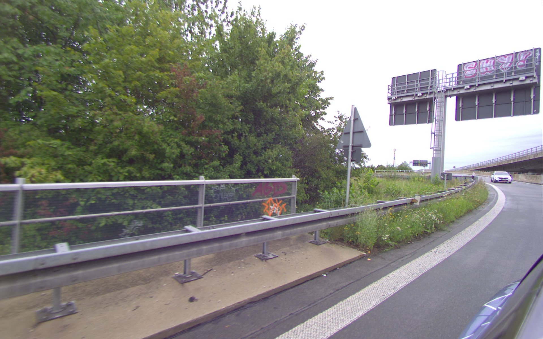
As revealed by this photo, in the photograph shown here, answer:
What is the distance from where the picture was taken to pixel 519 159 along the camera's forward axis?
53722mm

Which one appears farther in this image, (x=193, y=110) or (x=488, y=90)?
(x=488, y=90)

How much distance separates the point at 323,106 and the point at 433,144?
14.4 metres

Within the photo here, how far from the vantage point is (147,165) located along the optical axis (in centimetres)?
534

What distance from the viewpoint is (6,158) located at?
387cm

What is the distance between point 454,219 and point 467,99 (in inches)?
684

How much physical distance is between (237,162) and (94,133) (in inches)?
124

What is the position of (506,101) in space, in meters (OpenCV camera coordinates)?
(16.60, -4.35, 19.55)

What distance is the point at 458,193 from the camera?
438 inches

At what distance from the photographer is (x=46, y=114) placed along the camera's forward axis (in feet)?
16.9

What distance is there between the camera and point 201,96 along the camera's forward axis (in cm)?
497

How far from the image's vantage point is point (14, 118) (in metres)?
5.10

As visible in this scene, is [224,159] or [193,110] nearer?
[193,110]

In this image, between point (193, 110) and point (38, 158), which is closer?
point (38, 158)

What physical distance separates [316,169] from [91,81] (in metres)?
6.74

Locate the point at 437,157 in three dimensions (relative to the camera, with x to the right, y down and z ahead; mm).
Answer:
(12831, -667, 21283)

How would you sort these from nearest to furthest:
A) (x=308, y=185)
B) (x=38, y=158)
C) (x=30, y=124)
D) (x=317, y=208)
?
(x=38, y=158) < (x=30, y=124) < (x=317, y=208) < (x=308, y=185)

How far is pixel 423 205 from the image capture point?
7.87 metres

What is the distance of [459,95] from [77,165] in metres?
25.2

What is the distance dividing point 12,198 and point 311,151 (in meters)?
6.87

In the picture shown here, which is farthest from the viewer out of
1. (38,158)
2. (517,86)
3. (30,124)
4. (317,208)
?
(517,86)

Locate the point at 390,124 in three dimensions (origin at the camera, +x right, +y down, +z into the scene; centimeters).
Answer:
(1107, -366, 2537)

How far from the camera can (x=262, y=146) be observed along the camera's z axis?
24.3ft
